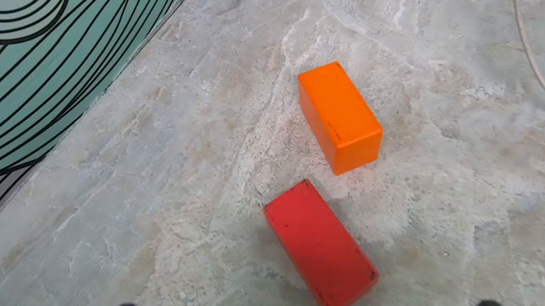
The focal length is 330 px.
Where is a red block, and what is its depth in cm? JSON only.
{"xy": [319, 248], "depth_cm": 16.5}
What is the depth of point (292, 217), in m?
0.176
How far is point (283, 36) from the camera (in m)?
0.289
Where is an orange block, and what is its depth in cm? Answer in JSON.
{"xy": [340, 117], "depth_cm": 19.3}
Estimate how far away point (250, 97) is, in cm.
25.1
